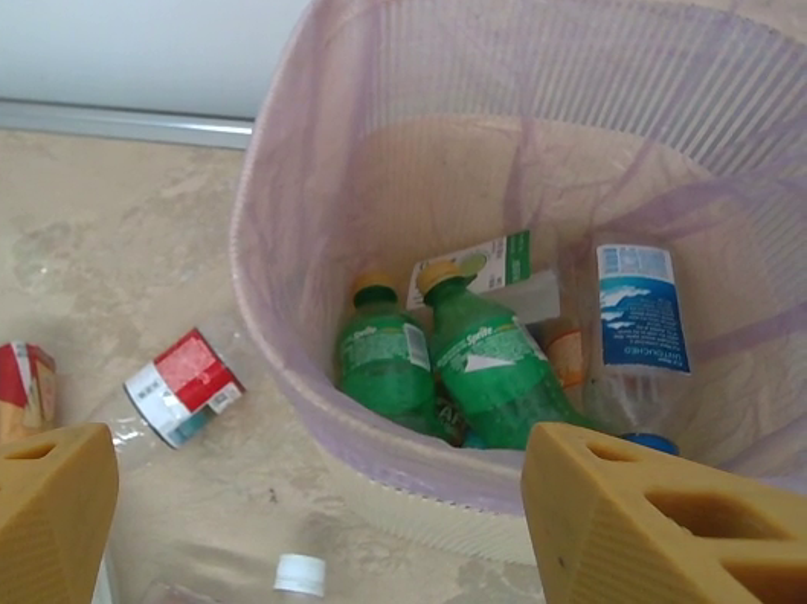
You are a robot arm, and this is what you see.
Carrying the green bottle at (496, 374) to the cap at (299, 574) means a horizontal move to the left in the frame.
The correct sideways move for the gripper to avoid the bin at (560, 86) is to the left.
the on-screen vertical direction for getting the bin at (560, 86) to the cap at (299, 574) is down
